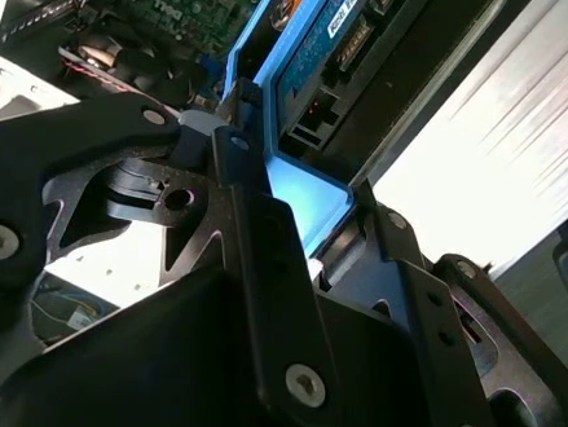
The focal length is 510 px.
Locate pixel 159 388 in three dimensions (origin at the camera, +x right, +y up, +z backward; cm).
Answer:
(-1.5, -2.2, -6.4)

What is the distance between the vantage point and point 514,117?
1.602 feet

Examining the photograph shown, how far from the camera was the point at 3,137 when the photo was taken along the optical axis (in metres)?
0.08

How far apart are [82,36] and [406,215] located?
36.9 centimetres

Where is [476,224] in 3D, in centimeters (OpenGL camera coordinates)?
(20.7, -1.1, -56.1)

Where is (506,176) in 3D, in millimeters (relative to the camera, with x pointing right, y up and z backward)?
(225, 38, -526)

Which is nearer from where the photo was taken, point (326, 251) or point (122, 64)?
point (326, 251)

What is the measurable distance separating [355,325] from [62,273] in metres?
0.63

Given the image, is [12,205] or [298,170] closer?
[12,205]

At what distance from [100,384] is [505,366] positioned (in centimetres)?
8.0

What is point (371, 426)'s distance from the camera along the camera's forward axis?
7.5cm

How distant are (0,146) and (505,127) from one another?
0.49 meters

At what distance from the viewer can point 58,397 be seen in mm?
58

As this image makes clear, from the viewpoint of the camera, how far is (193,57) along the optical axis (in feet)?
1.42

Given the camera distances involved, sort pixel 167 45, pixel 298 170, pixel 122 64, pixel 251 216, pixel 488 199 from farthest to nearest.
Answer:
1. pixel 488 199
2. pixel 167 45
3. pixel 122 64
4. pixel 298 170
5. pixel 251 216

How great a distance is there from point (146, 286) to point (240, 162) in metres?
0.58

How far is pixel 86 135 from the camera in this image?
3.64 inches

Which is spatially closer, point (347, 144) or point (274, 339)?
point (274, 339)

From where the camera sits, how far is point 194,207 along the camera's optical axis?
117 mm

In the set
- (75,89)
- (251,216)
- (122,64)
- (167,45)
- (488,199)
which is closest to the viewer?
(251,216)

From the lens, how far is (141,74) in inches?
13.90

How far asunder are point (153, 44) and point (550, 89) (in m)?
0.36

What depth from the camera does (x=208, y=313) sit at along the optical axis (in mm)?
78
